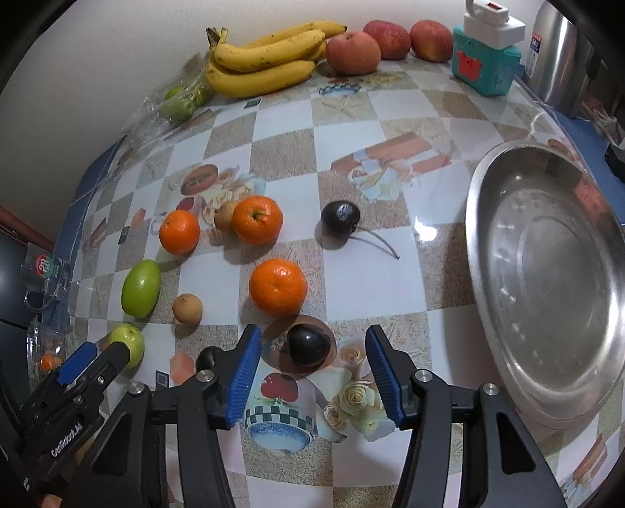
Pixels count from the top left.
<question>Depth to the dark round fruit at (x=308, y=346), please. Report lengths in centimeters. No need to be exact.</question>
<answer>The depth is 14 cm.</answer>
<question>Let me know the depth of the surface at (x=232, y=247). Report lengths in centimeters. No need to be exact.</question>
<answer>About 19 cm.</answer>
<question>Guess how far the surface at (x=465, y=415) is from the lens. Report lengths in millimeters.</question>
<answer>61 mm from the camera.</answer>
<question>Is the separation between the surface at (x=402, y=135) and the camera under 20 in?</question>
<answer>Yes.</answer>
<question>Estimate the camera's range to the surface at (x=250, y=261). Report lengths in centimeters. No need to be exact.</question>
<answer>It's 18 cm away.</answer>
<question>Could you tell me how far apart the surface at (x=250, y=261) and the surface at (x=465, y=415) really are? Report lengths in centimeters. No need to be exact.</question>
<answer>~17 cm</answer>
